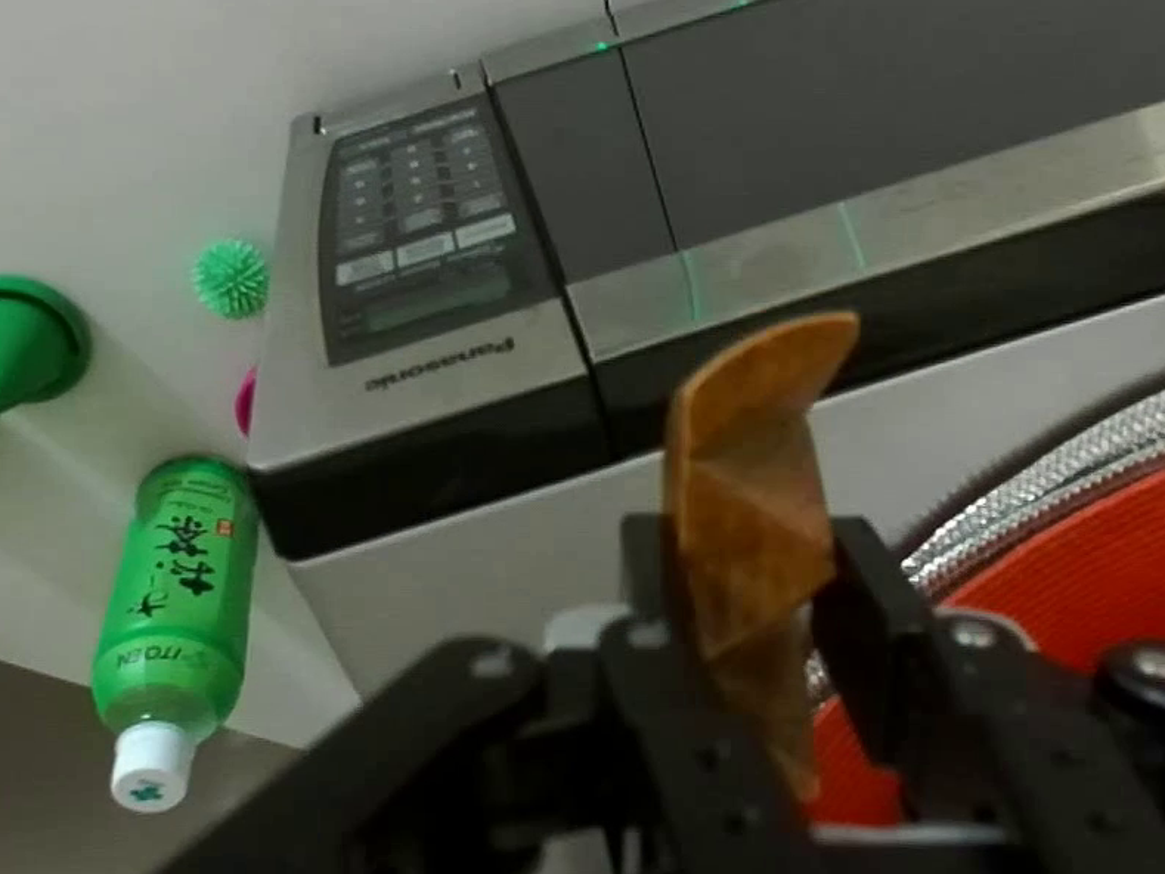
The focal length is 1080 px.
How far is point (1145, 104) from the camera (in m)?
0.289
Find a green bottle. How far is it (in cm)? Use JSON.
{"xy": [170, 656], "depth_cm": 49.0}
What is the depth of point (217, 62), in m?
0.487
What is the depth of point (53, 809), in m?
0.705
